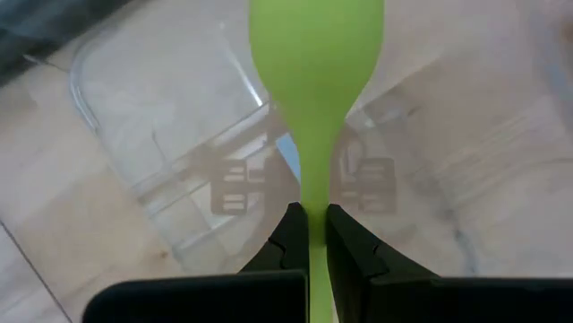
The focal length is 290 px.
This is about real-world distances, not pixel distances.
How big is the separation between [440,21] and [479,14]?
0.020 metres

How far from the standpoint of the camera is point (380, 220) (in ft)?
0.511

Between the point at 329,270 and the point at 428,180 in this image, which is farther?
the point at 428,180

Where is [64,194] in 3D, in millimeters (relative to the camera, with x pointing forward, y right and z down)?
(160, -125, 17)

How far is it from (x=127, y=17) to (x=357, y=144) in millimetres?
136

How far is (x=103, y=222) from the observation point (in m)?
0.161

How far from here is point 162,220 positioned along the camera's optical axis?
160mm

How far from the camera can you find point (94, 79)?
0.152 metres

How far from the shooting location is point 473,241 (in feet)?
0.510

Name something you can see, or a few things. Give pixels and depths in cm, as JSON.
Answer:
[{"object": "green spoon", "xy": [312, 54], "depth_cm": 8.8}]

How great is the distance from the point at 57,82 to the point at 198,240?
11.3 cm

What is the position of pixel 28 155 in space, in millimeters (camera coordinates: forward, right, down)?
(158, -144, -5)

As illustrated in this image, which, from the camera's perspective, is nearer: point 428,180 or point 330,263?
point 330,263

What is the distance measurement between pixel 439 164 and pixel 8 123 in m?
0.233

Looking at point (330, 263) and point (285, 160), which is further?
point (285, 160)

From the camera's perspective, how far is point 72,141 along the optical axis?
6.16 inches

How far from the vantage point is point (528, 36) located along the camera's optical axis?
144mm

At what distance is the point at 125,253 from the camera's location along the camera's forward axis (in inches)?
6.40
